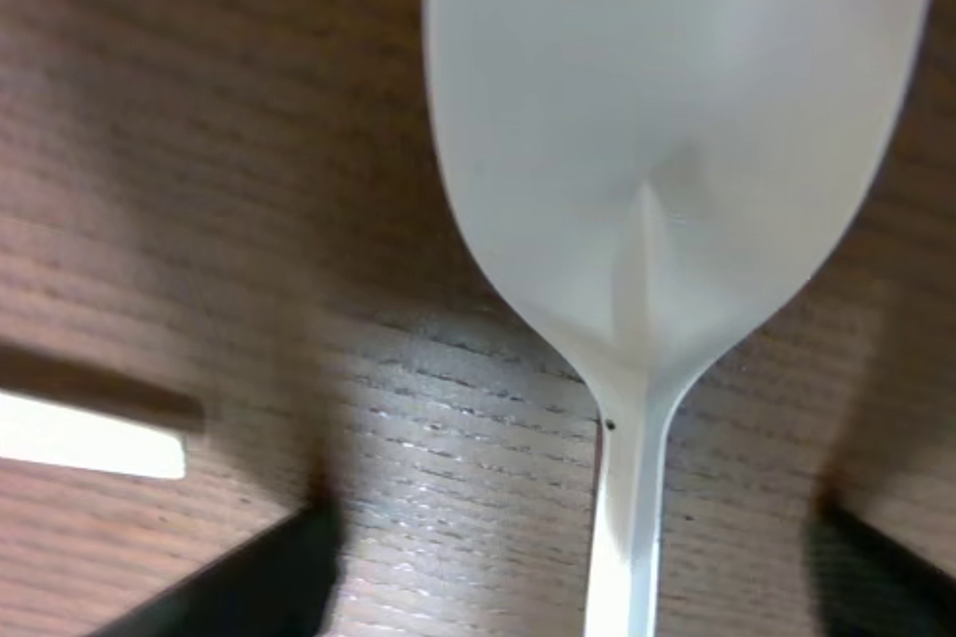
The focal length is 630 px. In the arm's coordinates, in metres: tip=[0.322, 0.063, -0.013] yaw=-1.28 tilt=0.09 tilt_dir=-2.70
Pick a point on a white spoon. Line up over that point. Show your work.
White spoon: at (667, 98)
Spot straight below the gripper: (560, 541)
Error right in the image ≈ 0.009 m
Error up in the image ≈ 0.066 m
Image right, in the arm's axes = (cos(yaw), sin(yaw)) = (cos(-1.28), sin(-1.28)) = (0.287, -0.958)
Image up, in the arm's axes = (-sin(yaw), cos(yaw)) = (0.958, 0.287)
Move = error right × image right + error up × image up = 0.009 × (0.287, -0.958) + 0.066 × (0.958, 0.287) = (0.066, 0.010) m
New position = tip + move = (0.322, 0.063) + (0.066, 0.010) = (0.388, 0.073) m
Length of the move = √(0.066² + 0.010²) = 0.067 m
Lined up to begin with (within 0.02 m)? 0.067 ≥ 0.02, so no
